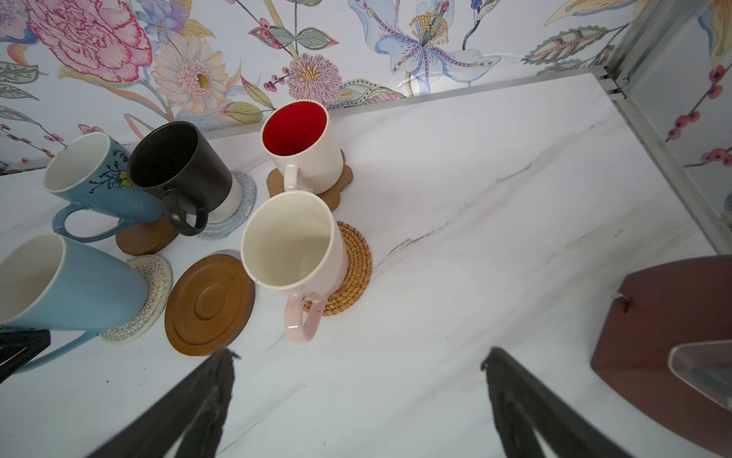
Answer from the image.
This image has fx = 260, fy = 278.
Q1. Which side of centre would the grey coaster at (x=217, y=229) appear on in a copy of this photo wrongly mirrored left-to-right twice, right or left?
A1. left

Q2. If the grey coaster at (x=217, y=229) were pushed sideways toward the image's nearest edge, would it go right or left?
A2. left

